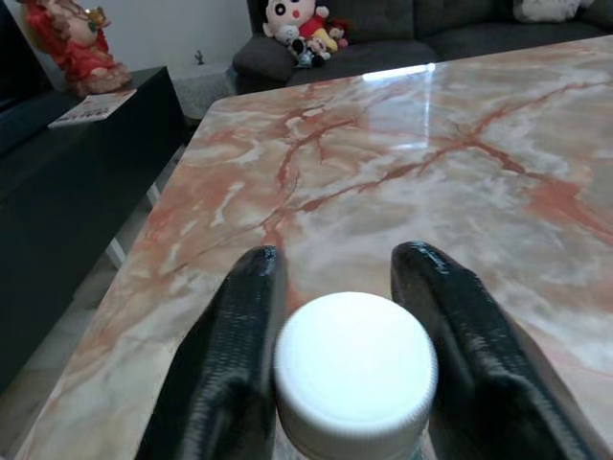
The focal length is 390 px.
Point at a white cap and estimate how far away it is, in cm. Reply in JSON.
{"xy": [356, 358], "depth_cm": 6.5}
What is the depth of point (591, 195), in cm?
30.3
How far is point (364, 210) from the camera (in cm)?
33.5
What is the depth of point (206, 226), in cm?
35.8
